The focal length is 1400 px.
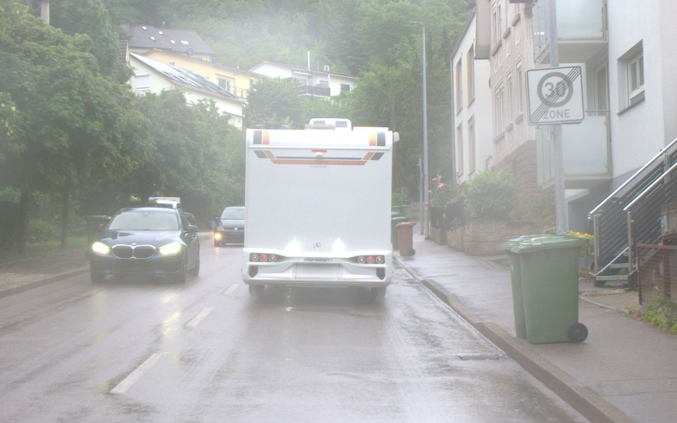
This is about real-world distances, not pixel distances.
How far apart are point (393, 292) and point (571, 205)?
54.6ft

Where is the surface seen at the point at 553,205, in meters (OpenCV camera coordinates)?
(5.74, -0.16, 37.28)

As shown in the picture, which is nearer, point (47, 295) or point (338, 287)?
point (338, 287)

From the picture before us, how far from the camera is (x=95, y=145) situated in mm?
31645

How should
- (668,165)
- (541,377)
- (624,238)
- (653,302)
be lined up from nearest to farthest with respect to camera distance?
(541,377), (653,302), (624,238), (668,165)

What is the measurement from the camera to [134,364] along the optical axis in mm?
13414

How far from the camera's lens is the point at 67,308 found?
19.9 m

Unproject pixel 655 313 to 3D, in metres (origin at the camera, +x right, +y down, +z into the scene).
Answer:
(3.65, 1.17, 16.11)

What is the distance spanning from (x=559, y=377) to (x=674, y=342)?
2689mm

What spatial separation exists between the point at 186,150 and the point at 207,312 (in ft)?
117

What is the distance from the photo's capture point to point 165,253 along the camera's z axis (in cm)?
2663

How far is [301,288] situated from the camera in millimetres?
20429

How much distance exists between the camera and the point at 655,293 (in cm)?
1667

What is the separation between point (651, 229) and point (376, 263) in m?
4.12

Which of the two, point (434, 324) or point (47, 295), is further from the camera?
point (47, 295)

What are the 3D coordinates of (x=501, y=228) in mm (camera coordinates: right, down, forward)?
(4257, 432, 36505)

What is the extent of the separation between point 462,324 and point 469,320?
3.70 ft

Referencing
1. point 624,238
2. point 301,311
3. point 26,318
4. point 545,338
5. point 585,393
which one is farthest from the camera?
point 624,238

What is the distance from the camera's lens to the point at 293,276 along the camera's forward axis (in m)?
20.4

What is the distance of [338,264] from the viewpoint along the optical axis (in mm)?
20343

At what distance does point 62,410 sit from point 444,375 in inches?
145

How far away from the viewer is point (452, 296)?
22.0 meters

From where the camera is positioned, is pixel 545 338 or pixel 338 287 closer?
pixel 545 338
